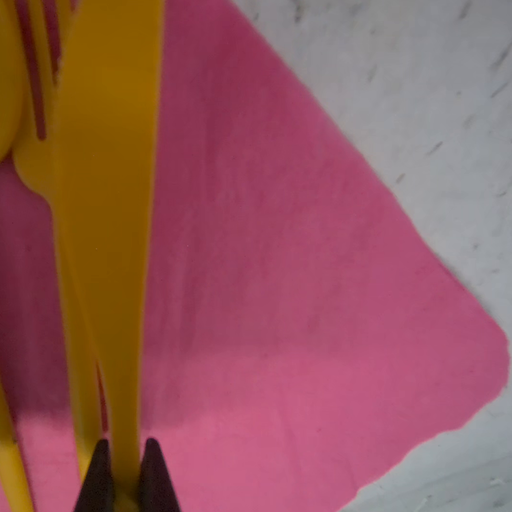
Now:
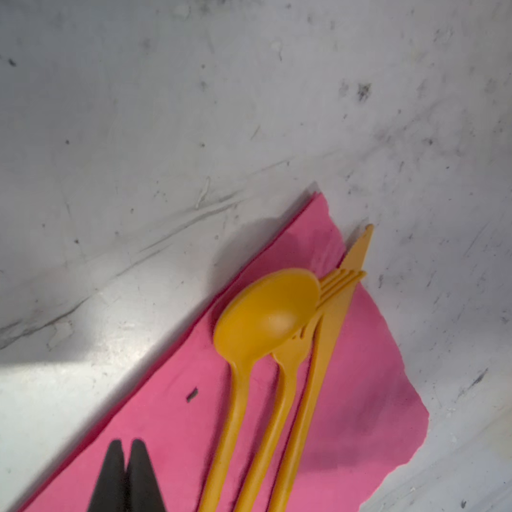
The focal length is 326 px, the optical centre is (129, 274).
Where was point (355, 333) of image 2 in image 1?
[237, 128]
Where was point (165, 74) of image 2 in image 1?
out of view
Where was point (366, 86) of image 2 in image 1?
out of view
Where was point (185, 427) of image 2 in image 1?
out of view
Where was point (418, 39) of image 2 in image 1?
out of view
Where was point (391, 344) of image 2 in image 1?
[359, 164]
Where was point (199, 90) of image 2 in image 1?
out of view
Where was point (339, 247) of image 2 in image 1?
out of view
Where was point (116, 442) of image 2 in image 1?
moved
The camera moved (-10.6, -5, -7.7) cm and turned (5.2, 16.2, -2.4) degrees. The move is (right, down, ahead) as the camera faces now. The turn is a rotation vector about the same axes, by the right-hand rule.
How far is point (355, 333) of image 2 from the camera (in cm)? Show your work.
Match in image 1: (237, 128)
Lens distortion: small, but non-square pixels can throw off triangulation
Depth ≈ 15.7 cm
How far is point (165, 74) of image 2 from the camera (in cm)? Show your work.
Match in image 1: out of view, so can't triangulate
Depth ≈ 9.5 cm
